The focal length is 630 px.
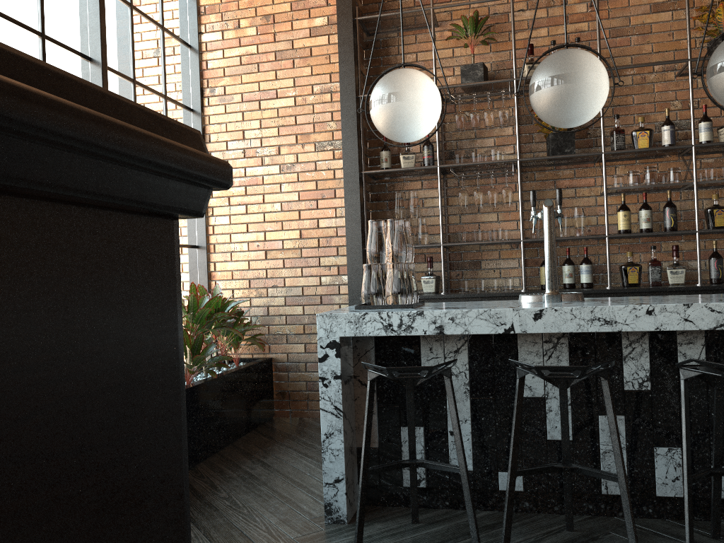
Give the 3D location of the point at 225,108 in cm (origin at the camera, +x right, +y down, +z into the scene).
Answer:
(-107, -128, 491)

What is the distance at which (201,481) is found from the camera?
333cm

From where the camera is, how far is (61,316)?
300 millimetres

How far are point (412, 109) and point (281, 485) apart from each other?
6.45 feet

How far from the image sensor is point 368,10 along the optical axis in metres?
5.04

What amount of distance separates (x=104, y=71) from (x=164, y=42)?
946mm

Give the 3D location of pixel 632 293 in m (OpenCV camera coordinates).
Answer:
(1.78, 0.15, 4.13)

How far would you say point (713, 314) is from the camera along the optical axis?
2.33 meters

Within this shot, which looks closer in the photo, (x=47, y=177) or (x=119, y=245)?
(x=47, y=177)

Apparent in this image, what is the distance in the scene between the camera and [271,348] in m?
4.81

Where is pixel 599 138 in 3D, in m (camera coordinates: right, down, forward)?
(1.76, -0.98, 4.63)

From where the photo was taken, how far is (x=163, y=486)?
0.38 m

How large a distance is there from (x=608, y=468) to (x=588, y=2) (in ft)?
11.6

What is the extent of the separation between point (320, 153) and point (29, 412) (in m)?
4.54

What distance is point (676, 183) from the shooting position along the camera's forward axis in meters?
4.19

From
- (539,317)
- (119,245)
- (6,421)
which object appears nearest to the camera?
(6,421)

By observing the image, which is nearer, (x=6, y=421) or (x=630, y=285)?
(x=6, y=421)

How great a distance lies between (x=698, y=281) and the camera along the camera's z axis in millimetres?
4155

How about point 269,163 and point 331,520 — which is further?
point 269,163

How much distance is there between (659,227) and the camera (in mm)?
4537

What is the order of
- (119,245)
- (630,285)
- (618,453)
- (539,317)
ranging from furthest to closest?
(630,285) → (539,317) → (618,453) → (119,245)

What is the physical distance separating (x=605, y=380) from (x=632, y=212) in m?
2.68

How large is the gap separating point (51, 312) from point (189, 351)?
3.54 m
